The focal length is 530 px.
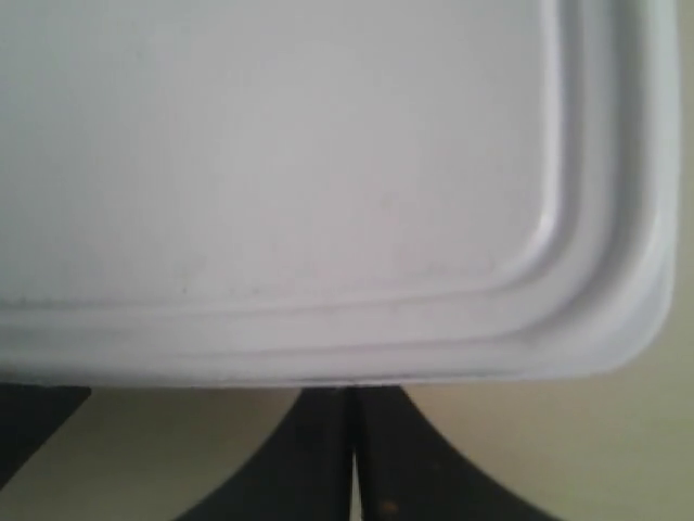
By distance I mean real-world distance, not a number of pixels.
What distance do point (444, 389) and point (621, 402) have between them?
4.4 cm

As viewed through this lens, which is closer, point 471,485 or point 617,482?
point 471,485

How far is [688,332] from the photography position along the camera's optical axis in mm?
129

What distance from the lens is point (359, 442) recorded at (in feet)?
0.311

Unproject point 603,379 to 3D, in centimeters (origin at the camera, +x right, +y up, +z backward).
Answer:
(6.5, -3.5, -13.5)

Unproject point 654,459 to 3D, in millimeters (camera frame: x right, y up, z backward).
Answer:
(74, -53, -130)

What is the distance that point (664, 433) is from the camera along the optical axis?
12.9 centimetres

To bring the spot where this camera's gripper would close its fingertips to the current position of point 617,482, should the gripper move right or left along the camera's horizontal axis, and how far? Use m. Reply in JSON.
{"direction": "right", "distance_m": 0.065}

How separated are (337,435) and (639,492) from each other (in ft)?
0.302

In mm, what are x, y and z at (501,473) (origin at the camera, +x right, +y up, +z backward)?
(41, -62, -143)

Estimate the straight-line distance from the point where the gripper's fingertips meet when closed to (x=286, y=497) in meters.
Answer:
0.056

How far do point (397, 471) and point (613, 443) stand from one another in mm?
88

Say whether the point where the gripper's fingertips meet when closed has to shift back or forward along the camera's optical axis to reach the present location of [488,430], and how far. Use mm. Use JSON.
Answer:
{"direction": "forward", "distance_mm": 25}

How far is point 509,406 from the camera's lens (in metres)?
0.143

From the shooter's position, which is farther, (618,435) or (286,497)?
(618,435)

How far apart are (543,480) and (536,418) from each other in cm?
1.5

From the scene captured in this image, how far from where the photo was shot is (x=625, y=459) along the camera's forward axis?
132 mm

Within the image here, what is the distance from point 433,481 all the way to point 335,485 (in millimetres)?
12

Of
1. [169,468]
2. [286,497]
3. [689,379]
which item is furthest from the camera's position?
[169,468]

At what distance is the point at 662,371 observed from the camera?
130 mm

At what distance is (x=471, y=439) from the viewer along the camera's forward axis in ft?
0.481

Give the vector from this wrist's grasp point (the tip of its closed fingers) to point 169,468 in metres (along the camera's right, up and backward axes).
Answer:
(-0.061, -0.043, -0.061)

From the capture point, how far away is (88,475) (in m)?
0.194

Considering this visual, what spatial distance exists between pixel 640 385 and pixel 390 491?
0.094 meters

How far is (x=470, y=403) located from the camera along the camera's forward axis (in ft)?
0.483

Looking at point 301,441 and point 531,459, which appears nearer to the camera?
point 301,441

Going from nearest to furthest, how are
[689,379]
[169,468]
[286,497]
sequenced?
[286,497] → [689,379] → [169,468]
